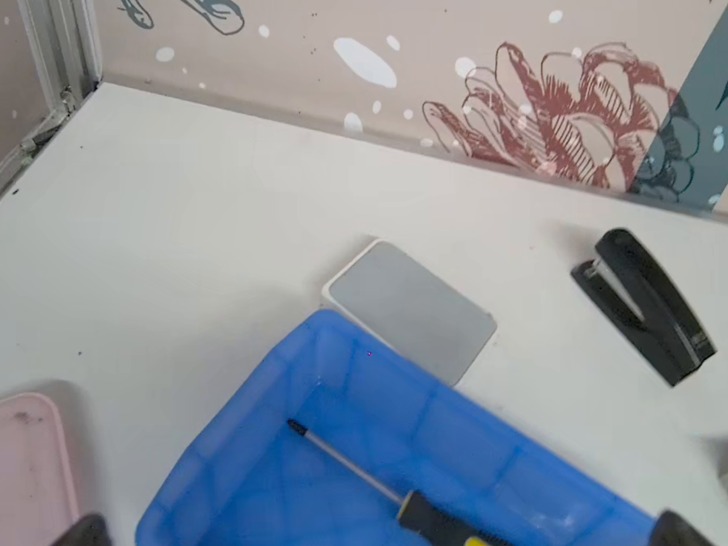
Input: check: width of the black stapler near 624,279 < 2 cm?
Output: no
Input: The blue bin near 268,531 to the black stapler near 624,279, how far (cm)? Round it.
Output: approx. 28 cm
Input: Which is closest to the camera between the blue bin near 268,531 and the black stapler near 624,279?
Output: the blue bin
